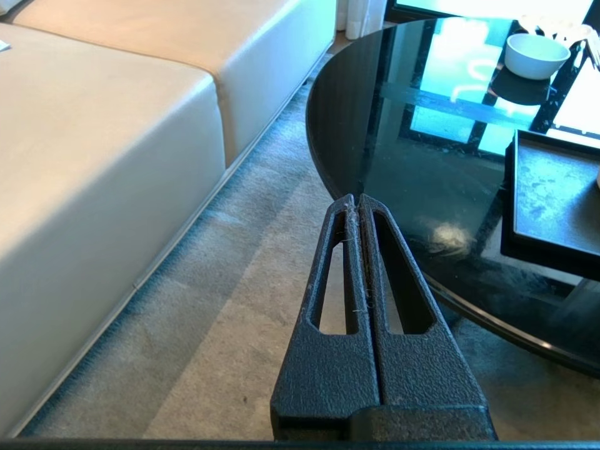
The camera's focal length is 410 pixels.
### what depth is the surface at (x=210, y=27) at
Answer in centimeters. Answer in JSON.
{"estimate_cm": 99.1}

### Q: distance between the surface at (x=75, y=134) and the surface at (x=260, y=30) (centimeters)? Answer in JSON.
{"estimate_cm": 54.9}

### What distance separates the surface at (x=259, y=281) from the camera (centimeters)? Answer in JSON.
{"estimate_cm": 99.5}

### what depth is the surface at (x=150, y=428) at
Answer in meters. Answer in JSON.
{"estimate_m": 0.762}

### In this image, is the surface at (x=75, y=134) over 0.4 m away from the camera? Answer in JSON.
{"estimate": true}

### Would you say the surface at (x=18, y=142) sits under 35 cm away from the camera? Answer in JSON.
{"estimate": false}

